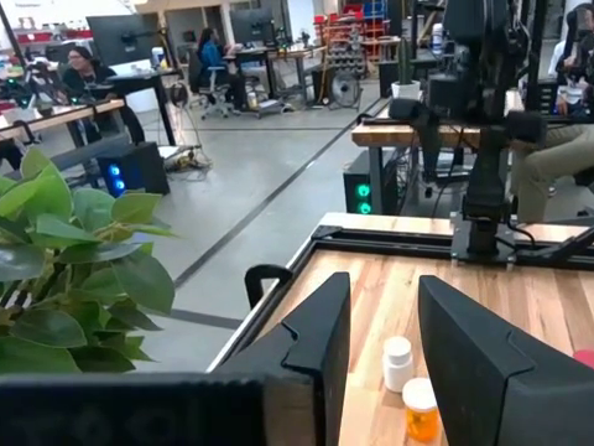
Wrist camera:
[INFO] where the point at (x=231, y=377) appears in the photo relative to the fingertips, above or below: below
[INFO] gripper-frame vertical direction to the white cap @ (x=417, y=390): down
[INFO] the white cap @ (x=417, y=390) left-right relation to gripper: right
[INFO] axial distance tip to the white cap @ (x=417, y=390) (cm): 28.8
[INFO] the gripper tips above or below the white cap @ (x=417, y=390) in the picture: above
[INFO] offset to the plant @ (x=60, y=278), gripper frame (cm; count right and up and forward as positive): -16.1, -3.9, 8.5
